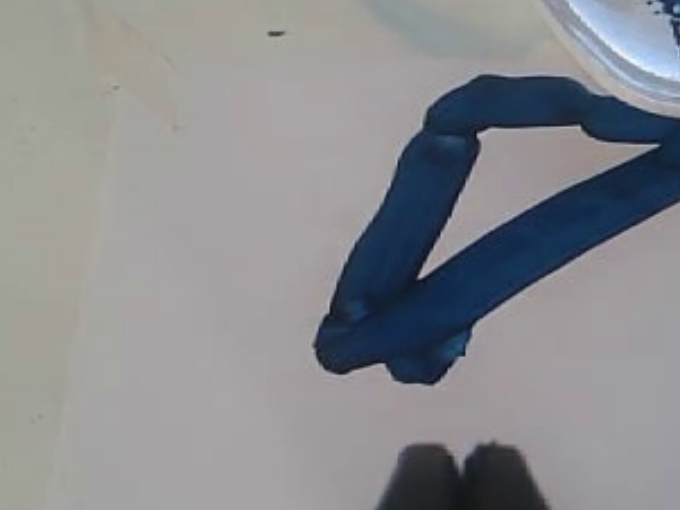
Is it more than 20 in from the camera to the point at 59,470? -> No.
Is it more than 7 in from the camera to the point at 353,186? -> Yes.
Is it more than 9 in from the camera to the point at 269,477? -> Yes.
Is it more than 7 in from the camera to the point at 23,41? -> Yes.
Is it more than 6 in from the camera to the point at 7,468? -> Yes.
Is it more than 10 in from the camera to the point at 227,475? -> Yes.
